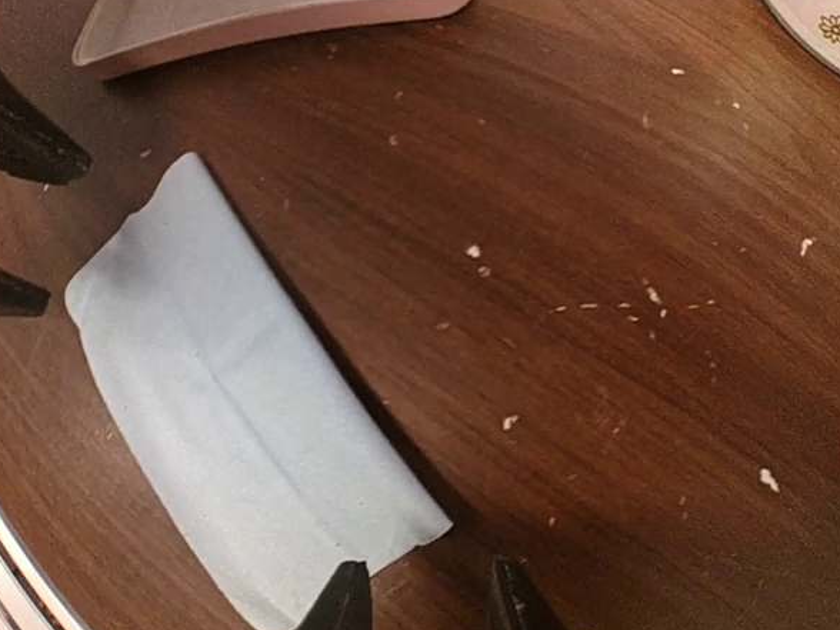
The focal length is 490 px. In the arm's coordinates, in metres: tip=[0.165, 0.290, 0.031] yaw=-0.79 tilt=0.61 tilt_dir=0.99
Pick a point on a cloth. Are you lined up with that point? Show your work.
Cloth: pixel (273, 469)
Spot straight below the gripper: (442, 552)
Offset right in the image ≈ -0.045 m
Offset up in the image ≈ 0.022 m
Image right, in the arm's axes = (cos(yaw), sin(yaw)) = (cos(-0.79), sin(-0.79)) = (0.704, -0.710)
Image up, in the arm's axes = (-sin(yaw), cos(yaw)) = (0.710, 0.704)
Move = offset right * image right + offset up * image up = -0.045 * (0.704, -0.710) + 0.022 * (0.710, 0.704) = (-0.016, 0.047) m
New position = tip + move = (0.165, 0.290) + (-0.016, 0.047) = (0.149, 0.337) m
Distance to move = sqrt((-0.016)^2 + 0.047^2) = 0.050 m
Lined up (within 0.02 m)? 0.050 >= 0.02, so no
